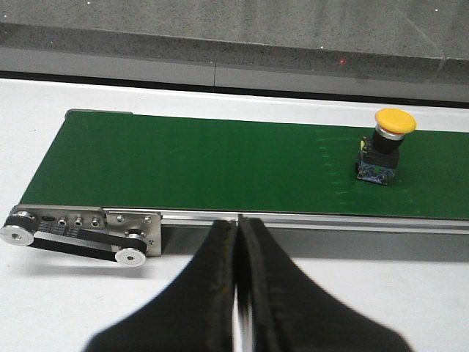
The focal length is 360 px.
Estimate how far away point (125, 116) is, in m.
0.440
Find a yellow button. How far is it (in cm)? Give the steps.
Pixel: (398, 121)
Edge pixels: (377, 121), (415, 121)
Size in pixels = 415 − 377 = 38 px
True size ≈ 3.6 cm
Distance = focal length × true size / size in pixels = 360 × 3.6 / 38 = 34.1 cm
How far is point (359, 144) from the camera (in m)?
0.435
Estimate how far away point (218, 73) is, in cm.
61.7
